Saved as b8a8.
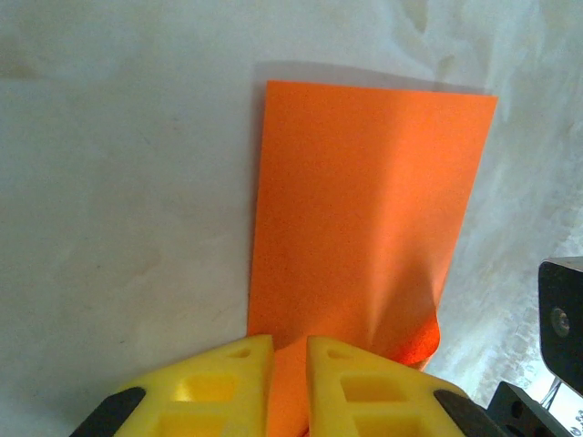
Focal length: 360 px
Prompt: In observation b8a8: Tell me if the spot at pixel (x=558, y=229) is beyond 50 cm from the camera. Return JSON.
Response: {"answer": false}

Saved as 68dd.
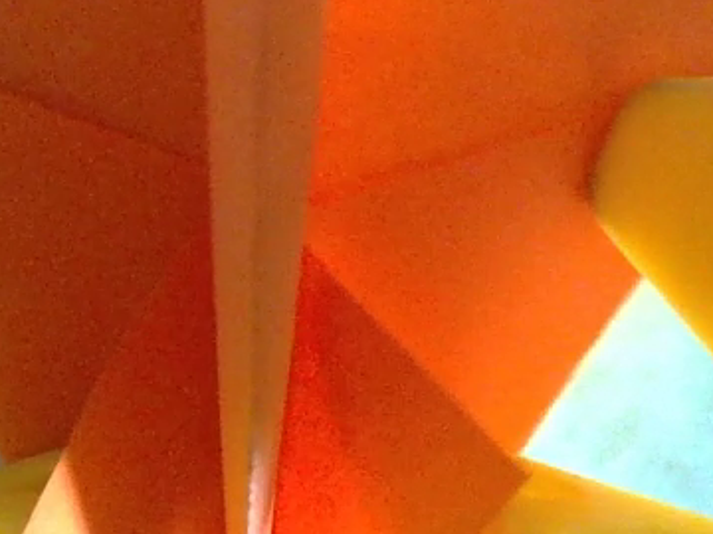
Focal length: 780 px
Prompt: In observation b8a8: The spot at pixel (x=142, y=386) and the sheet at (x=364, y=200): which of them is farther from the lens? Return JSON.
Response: {"answer": "sheet at (x=364, y=200)"}

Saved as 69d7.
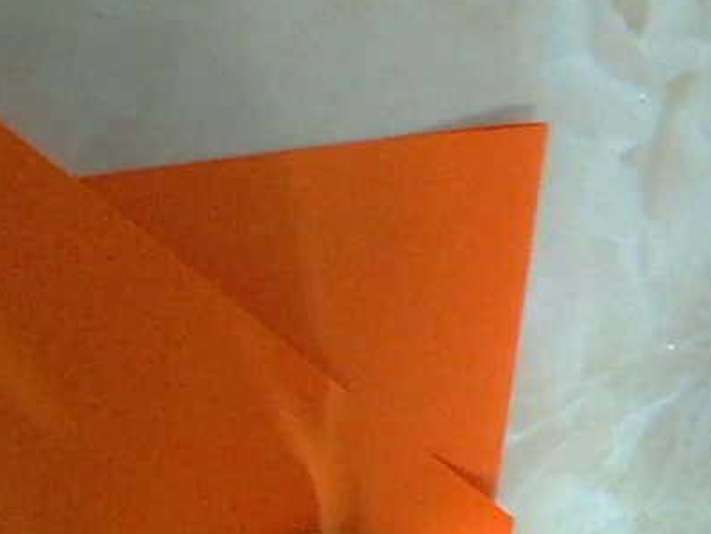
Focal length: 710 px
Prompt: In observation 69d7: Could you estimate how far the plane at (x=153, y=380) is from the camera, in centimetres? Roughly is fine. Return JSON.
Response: {"answer_cm": 7}

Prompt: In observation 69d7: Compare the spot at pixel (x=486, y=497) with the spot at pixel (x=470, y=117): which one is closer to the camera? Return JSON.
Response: {"answer": "spot at pixel (x=470, y=117)"}

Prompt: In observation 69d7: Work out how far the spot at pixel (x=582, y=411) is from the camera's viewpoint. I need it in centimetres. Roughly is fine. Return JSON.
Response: {"answer_cm": 12}

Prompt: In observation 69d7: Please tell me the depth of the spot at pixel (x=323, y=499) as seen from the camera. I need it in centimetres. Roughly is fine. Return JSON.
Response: {"answer_cm": 9}

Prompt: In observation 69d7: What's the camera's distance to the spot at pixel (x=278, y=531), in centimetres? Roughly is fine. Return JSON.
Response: {"answer_cm": 8}

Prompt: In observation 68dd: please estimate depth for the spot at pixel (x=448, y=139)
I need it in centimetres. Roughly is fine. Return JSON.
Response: {"answer_cm": 9}

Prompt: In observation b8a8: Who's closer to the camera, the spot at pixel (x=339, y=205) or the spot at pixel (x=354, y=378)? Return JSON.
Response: {"answer": "spot at pixel (x=354, y=378)"}

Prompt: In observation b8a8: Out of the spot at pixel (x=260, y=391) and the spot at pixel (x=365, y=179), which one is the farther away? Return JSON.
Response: {"answer": "spot at pixel (x=365, y=179)"}

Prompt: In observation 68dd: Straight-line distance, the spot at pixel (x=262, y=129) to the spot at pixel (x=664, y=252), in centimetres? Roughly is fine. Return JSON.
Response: {"answer_cm": 4}

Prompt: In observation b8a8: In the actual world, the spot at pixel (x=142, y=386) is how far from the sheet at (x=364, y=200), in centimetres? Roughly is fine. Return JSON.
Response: {"answer_cm": 7}

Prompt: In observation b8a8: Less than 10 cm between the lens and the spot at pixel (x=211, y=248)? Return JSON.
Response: {"answer": true}

